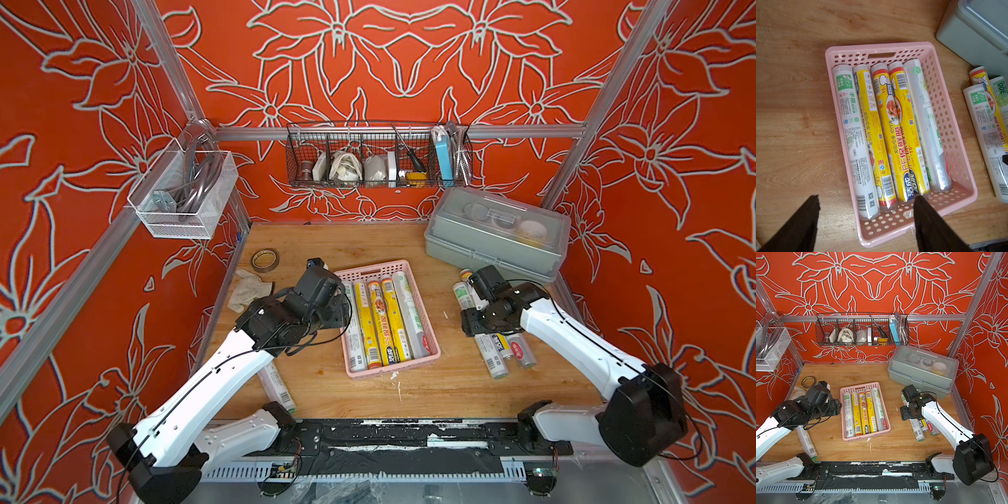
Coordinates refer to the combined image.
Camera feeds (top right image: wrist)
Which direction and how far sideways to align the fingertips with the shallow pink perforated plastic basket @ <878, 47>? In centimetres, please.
Approximately 3.1 centimetres to the right.
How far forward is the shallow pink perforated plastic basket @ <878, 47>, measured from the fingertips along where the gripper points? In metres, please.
About 0.271 metres.
